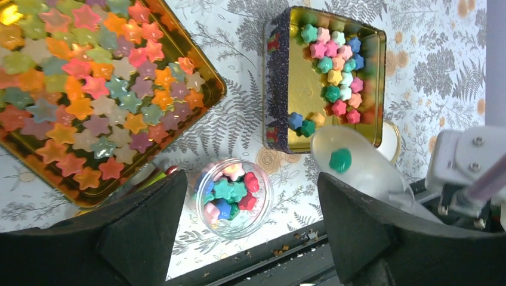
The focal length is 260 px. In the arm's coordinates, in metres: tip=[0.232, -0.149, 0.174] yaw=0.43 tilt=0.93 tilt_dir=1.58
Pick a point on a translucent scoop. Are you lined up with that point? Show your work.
Translucent scoop: pixel (371, 175)
Spot straight below the gripper: (184, 155)
Offset right in the image ≈ 0.121 m
Offset up in the image ≈ -0.009 m
Image right, in the arm's axes = (cos(yaw), sin(yaw)) = (cos(0.43), sin(0.43)) = (0.909, 0.417)
Image up, in the arm's axes = (-sin(yaw), cos(yaw)) = (-0.417, 0.909)
Move = offset right · image right + offset up · image up = 0.121 · (0.909, 0.417) + (-0.009) · (-0.417, 0.909) = (0.114, 0.042) m
Goal = tip + move = (0.232, -0.149) + (0.114, 0.042) = (0.346, -0.107) m
Length of the move = √(0.114² + 0.042²) = 0.121 m
Lined up (within 0.02 m)? 0.121 ≥ 0.02, so no
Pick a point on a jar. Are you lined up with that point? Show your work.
Jar: pixel (234, 229)
Spot straight below the gripper: (184, 155)
Offset right in the image ≈ 0.060 m
Offset up in the image ≈ -0.093 m
Image right, in the arm's axes = (cos(yaw), sin(yaw)) = (cos(0.43), sin(0.43)) = (0.909, 0.417)
Image up, in the arm's axes = (-sin(yaw), cos(yaw)) = (-0.417, 0.909)
Move = offset right · image right + offset up · image up = 0.060 · (0.909, 0.417) + (-0.093) · (-0.417, 0.909) = (0.093, -0.060) m
Goal = tip + move = (0.232, -0.149) + (0.093, -0.060) = (0.325, -0.209) m
Length of the move = √(0.093² + (-0.060)²) = 0.111 m
Lined up (within 0.02 m)? 0.111 ≥ 0.02, so no
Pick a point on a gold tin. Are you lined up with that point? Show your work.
Gold tin: pixel (296, 83)
Spot straight below the gripper: (184, 155)
Offset right in the image ≈ 0.153 m
Offset up in the image ≈ 0.095 m
Image right, in the arm's axes = (cos(yaw), sin(yaw)) = (cos(0.43), sin(0.43)) = (0.909, 0.417)
Image up, in the arm's axes = (-sin(yaw), cos(yaw)) = (-0.417, 0.909)
Move = offset right · image right + offset up · image up = 0.153 · (0.909, 0.417) + 0.095 · (-0.417, 0.909) = (0.099, 0.150) m
Goal = tip + move = (0.232, -0.149) + (0.099, 0.150) = (0.331, 0.001) m
Length of the move = √(0.099² + 0.150²) = 0.180 m
Lined up (within 0.02 m)? 0.180 ≥ 0.02, so no
